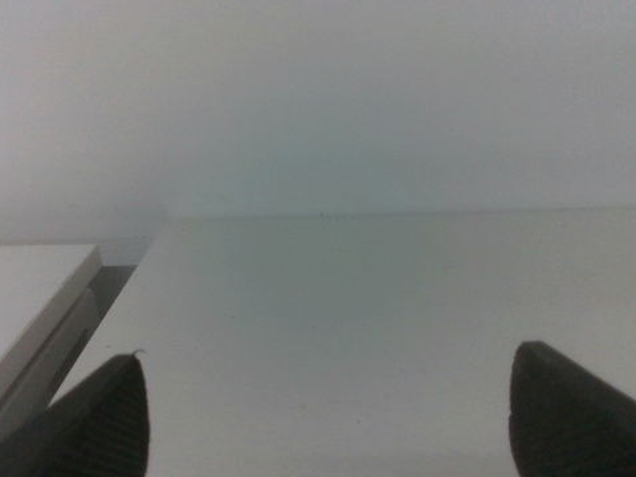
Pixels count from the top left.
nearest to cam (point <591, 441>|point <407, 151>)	Point <591, 441>
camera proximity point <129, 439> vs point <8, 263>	Point <129, 439>
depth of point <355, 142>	609 millimetres
